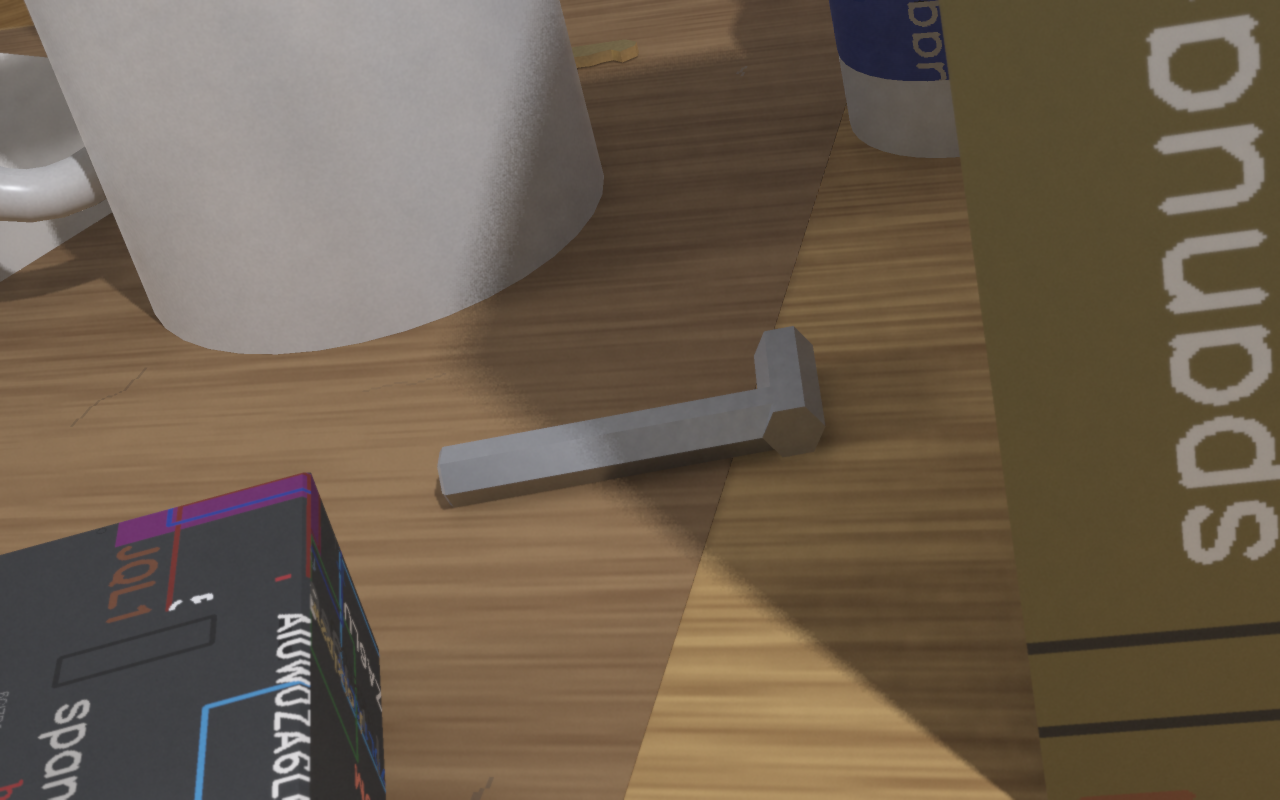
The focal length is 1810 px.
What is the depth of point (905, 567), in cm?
22.9
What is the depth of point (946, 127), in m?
0.319
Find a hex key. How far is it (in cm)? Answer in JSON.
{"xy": [651, 434], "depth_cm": 25.4}
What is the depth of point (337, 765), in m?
0.189
